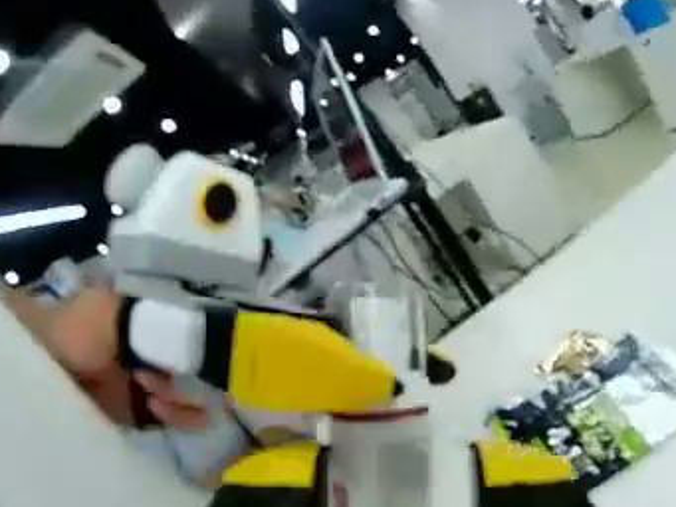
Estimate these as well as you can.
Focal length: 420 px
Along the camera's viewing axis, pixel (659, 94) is 76.4 inches out.
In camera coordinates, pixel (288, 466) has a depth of 3.8 inches.
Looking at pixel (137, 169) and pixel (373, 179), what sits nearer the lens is pixel (137, 169).
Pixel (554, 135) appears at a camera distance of 134.8 inches.
